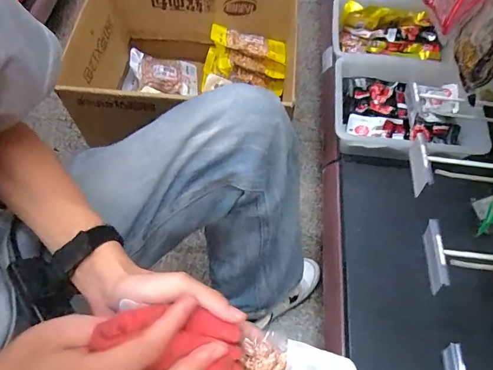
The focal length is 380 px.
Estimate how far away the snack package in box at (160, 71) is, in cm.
108.3
